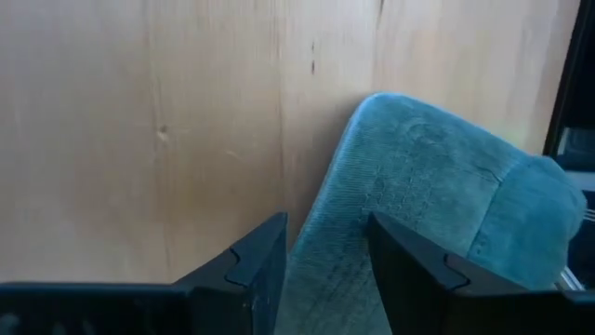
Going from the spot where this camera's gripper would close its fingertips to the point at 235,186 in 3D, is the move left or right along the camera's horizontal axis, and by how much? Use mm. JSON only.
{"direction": "left", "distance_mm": 36}

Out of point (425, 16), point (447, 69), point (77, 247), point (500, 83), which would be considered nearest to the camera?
point (77, 247)

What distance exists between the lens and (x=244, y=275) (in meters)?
0.059

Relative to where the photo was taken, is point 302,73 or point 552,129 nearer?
point 302,73

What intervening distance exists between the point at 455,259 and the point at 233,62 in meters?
0.093

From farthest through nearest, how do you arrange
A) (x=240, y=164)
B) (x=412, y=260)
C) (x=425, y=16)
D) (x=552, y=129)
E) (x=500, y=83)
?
(x=552, y=129) → (x=500, y=83) → (x=425, y=16) → (x=240, y=164) → (x=412, y=260)

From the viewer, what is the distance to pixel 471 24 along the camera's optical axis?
18.3 centimetres

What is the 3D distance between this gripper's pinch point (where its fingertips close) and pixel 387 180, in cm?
3.2

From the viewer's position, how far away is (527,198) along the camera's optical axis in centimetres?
13.5

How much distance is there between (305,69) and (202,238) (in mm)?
81

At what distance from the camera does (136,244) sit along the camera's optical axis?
10.5 cm

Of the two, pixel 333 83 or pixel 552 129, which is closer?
pixel 333 83

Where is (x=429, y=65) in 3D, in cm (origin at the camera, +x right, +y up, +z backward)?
(7.4, 6.0, -17.0)

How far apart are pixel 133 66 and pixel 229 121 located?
1.39 inches

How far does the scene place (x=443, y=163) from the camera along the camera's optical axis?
12.6 cm

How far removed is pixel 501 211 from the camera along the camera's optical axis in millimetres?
136

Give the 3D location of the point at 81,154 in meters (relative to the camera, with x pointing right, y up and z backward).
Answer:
(-0.066, 0.005, -0.090)

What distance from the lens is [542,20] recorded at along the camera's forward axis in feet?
0.760

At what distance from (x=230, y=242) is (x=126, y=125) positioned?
0.060 meters

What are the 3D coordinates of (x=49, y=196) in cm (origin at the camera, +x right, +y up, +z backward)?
(-7.4, -0.8, -8.8)

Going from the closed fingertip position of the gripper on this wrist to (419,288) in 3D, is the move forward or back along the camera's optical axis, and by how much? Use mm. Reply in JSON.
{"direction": "back", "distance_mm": 42}

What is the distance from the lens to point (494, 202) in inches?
5.30

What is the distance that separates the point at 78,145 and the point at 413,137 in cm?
11.8

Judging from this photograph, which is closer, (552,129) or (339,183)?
(339,183)

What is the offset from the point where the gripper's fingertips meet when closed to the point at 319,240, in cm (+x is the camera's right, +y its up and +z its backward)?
(-0.2, -0.9, -1.1)

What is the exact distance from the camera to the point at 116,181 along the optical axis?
0.097m

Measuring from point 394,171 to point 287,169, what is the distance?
0.045 m
